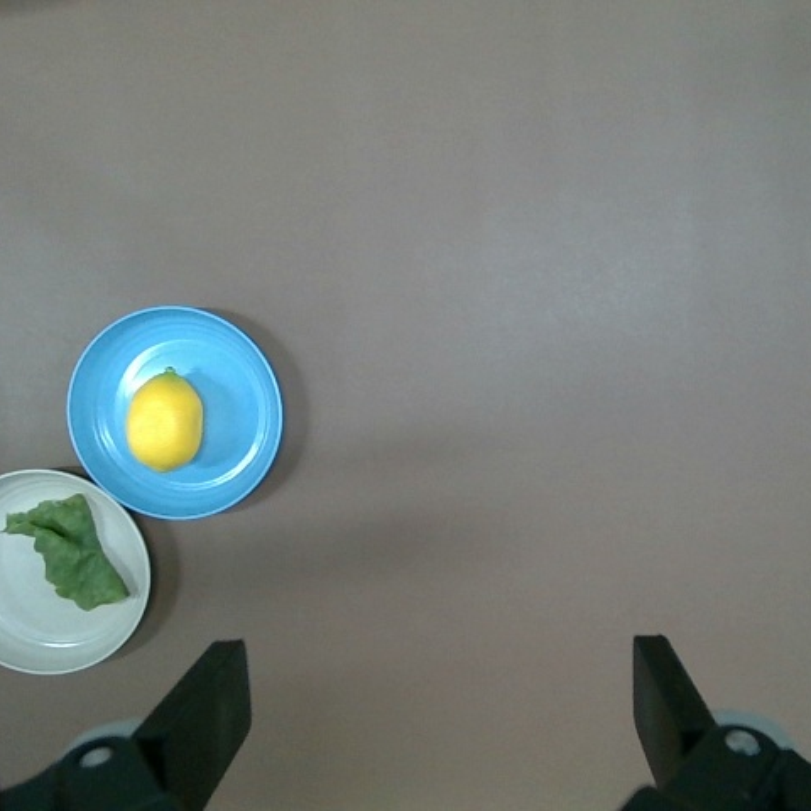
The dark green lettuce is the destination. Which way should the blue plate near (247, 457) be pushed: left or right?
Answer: left
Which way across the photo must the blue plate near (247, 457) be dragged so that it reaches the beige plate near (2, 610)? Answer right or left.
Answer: left
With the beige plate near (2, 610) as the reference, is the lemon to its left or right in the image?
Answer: right
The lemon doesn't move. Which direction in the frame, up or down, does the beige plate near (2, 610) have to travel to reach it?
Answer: up
